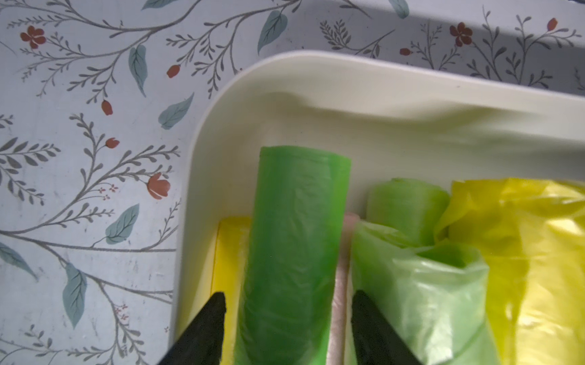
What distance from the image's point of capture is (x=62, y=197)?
0.152 metres

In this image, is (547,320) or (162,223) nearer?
(547,320)

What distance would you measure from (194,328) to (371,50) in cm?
19.3

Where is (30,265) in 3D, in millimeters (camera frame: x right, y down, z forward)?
(-177, 52, 150)

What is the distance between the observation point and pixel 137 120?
0.156 meters

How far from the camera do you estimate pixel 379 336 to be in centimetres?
7.3

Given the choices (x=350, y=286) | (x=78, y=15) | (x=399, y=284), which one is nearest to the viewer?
(x=399, y=284)

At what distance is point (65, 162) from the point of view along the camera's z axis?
152mm

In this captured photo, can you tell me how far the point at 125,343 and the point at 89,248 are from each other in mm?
67

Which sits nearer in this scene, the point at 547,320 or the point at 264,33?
the point at 547,320

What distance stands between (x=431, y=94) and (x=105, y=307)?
0.235m

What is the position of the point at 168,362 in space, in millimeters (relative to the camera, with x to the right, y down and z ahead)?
(-34, 45, 62)

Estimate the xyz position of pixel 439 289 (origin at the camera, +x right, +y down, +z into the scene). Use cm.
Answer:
(4.7, 3.2, 7.5)

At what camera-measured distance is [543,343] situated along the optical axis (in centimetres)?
8.4

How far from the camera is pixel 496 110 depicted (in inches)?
4.76

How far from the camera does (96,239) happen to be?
15.5cm

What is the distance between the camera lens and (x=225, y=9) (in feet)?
0.528

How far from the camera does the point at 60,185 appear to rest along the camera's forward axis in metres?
0.151

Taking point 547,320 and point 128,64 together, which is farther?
point 128,64

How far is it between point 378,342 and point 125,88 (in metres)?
0.198

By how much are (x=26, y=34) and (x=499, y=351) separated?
303 millimetres

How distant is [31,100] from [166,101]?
0.088 meters

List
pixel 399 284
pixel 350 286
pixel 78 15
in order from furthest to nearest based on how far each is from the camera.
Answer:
pixel 78 15, pixel 350 286, pixel 399 284
